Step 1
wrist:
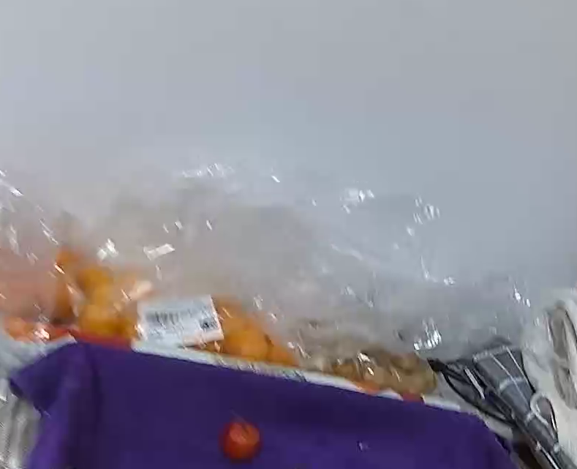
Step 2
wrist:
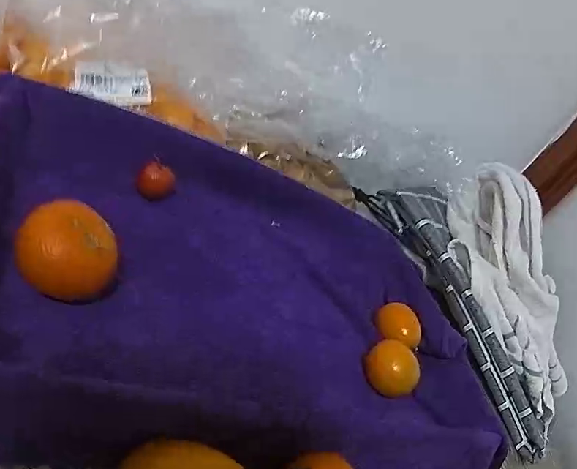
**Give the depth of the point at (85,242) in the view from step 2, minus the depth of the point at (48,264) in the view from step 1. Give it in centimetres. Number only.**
-10.2

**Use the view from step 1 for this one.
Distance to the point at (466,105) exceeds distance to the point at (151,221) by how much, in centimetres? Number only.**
10.7

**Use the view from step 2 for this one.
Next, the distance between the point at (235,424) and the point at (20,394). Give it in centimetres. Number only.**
6.7

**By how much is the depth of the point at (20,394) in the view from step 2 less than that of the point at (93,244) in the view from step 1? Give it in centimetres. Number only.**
23.1

